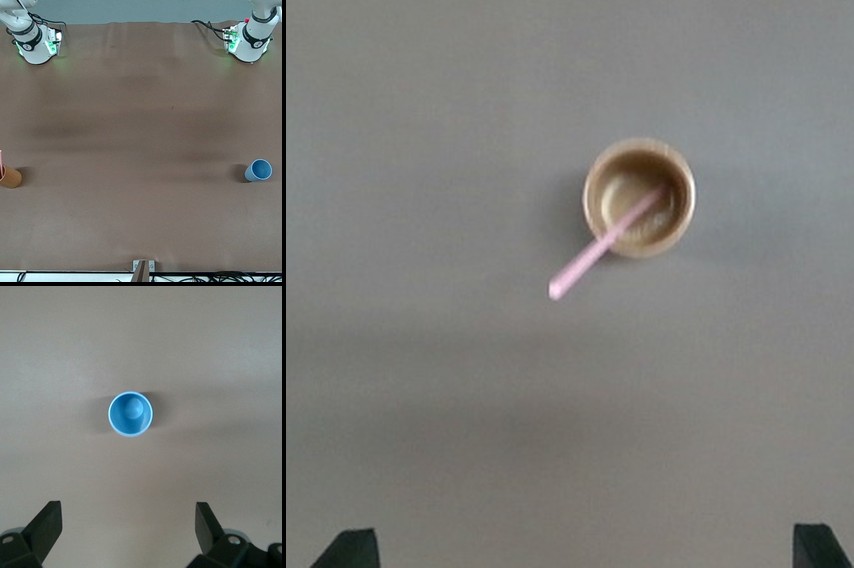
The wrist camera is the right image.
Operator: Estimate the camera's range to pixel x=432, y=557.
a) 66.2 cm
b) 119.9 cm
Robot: a) 66.2 cm
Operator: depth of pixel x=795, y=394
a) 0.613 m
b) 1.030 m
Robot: a) 0.613 m
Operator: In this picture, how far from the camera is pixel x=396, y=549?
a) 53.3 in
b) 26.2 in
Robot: b) 26.2 in
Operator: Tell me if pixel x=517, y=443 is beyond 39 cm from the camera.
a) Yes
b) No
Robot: a) Yes
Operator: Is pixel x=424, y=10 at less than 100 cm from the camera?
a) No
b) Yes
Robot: b) Yes
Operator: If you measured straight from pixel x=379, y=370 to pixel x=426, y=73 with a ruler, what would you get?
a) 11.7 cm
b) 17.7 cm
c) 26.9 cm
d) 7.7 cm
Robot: c) 26.9 cm
